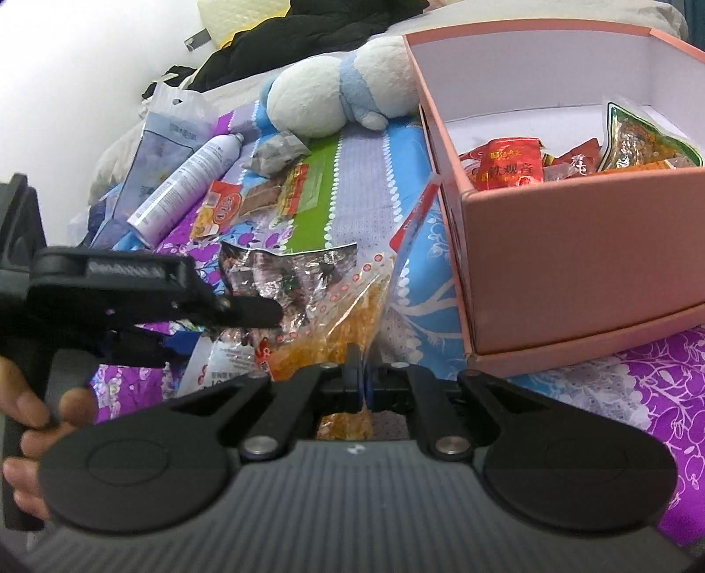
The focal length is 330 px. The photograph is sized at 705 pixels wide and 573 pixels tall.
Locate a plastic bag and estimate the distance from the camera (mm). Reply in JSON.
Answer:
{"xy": [163, 132], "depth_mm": 380}

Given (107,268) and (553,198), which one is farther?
(107,268)

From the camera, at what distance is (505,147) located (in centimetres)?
23.0

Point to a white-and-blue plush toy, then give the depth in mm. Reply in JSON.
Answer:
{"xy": [326, 102], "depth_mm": 356}

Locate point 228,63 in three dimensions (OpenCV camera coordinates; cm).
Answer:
(-30.8, -50.0, 62.0)

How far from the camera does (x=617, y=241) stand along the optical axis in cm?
7.9

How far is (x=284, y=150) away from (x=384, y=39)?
7.20 inches

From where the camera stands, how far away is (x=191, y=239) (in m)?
0.357

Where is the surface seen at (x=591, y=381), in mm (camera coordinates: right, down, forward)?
(120, 55, 129)

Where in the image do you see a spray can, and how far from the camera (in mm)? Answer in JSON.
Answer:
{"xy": [190, 185], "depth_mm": 407}

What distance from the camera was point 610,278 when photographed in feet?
0.302

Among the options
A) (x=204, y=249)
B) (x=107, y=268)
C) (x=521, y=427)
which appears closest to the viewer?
(x=521, y=427)

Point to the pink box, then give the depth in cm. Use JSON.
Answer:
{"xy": [573, 265], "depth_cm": 9.0}

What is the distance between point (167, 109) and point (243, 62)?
332mm

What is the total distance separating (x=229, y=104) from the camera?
54.1 centimetres

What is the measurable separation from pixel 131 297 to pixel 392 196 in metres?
0.227

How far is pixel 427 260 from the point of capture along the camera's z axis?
8.73 inches

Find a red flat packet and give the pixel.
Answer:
(414,221)

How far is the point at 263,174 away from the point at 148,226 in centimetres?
17.1

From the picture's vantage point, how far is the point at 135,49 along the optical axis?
1293 millimetres

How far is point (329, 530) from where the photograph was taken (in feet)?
0.117
